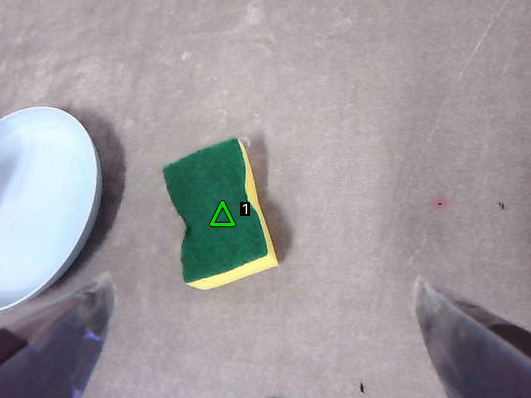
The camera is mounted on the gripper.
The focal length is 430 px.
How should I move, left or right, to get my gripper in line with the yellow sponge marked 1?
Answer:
left
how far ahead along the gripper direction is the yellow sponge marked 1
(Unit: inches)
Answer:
7.0
